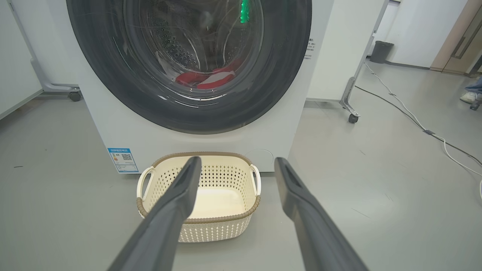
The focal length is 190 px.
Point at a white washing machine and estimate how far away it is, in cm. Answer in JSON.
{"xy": [178, 97], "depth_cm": 45.7}
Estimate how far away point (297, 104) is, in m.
0.52
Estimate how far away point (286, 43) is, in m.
0.39
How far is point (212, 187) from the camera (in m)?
0.62
